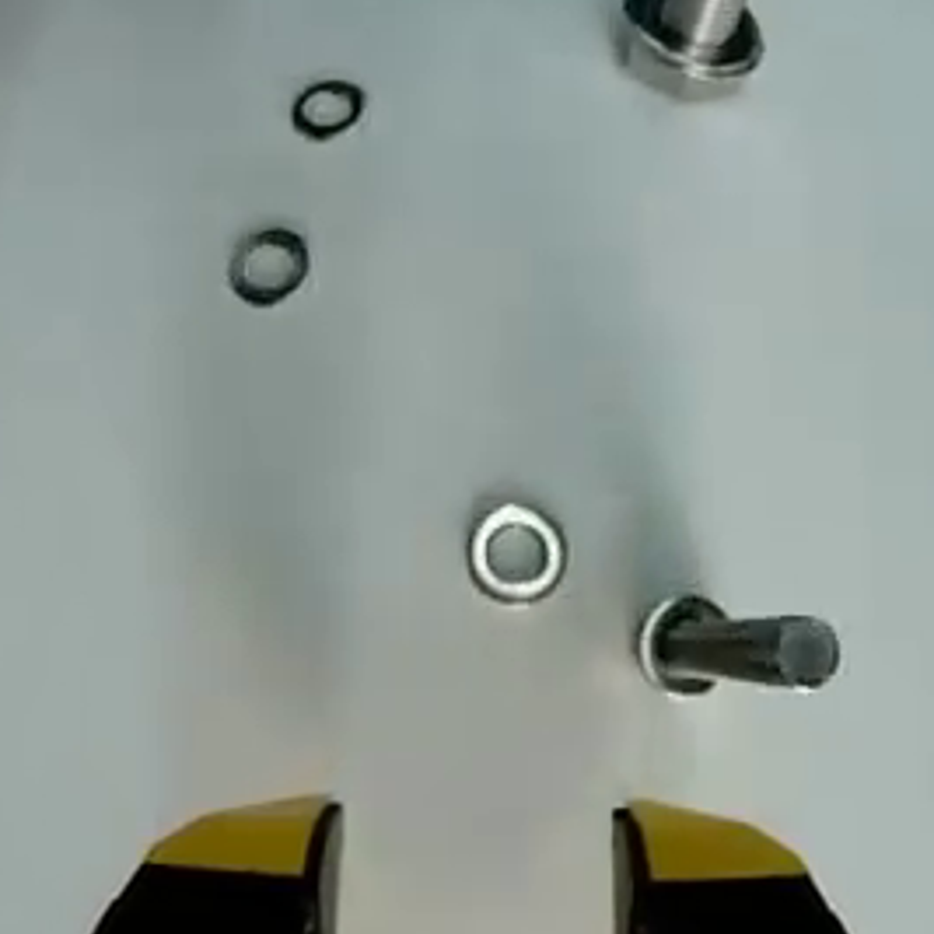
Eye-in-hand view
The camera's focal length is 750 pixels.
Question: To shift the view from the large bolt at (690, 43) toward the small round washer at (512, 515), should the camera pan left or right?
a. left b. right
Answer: a. left

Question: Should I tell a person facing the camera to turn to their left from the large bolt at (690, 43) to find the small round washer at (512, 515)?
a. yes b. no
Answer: b. no

